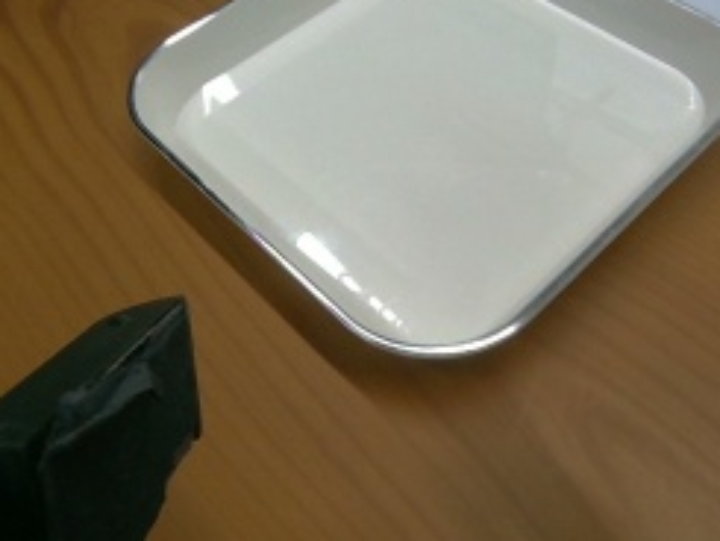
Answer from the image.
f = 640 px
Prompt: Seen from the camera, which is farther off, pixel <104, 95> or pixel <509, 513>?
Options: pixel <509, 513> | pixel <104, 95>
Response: pixel <104, 95>

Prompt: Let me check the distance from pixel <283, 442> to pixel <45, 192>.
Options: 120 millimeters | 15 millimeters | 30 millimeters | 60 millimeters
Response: 120 millimeters

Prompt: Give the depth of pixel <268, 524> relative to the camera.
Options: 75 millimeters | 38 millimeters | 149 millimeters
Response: 149 millimeters

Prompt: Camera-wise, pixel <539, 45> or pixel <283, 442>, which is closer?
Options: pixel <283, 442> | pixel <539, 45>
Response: pixel <283, 442>

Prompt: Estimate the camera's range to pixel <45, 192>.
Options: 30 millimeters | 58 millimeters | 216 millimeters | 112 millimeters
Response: 216 millimeters

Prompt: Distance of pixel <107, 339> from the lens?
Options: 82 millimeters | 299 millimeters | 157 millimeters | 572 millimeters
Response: 82 millimeters

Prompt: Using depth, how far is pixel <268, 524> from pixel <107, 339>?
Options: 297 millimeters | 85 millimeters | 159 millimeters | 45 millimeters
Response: 85 millimeters

